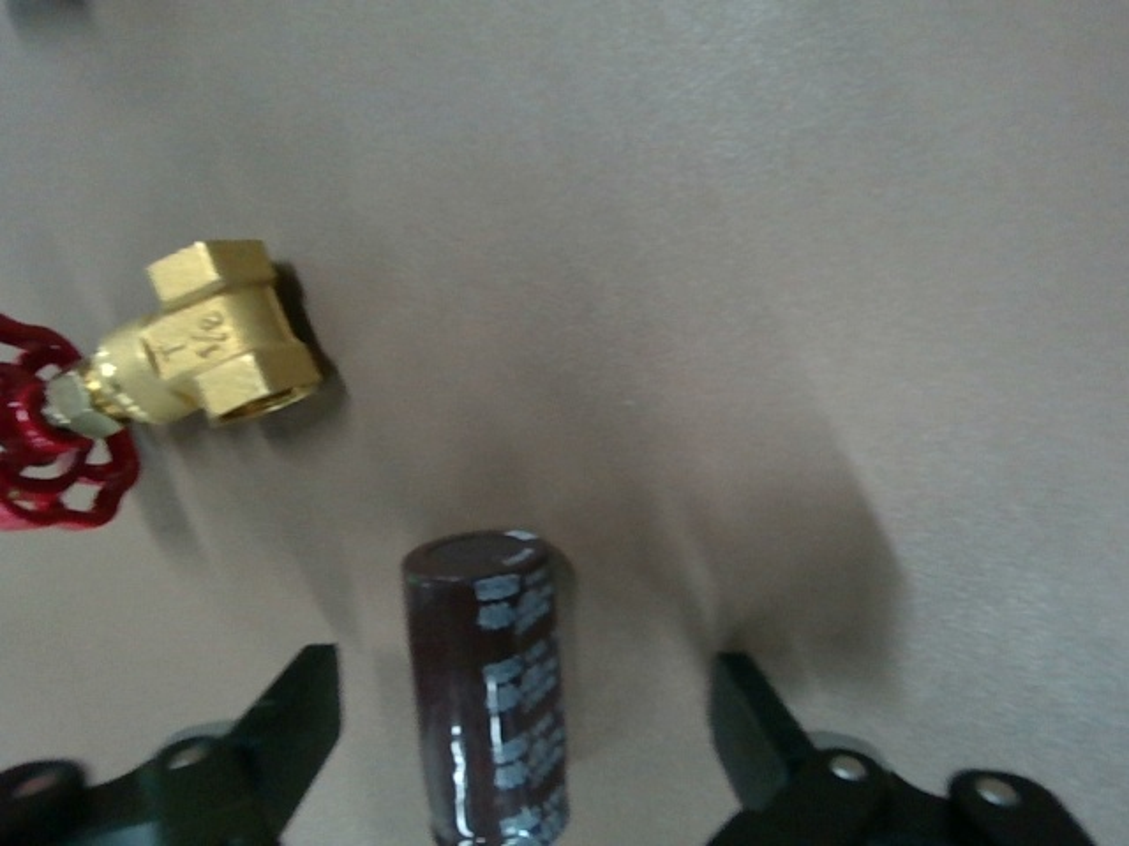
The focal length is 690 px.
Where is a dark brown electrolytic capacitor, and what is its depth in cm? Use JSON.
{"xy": [491, 681], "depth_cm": 12.8}
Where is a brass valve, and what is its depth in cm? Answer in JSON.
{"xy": [210, 337], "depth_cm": 13.7}
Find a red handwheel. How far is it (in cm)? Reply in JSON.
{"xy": [46, 450], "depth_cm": 14.9}
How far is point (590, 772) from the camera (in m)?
0.156
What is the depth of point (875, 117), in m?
0.119
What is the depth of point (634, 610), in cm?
14.6
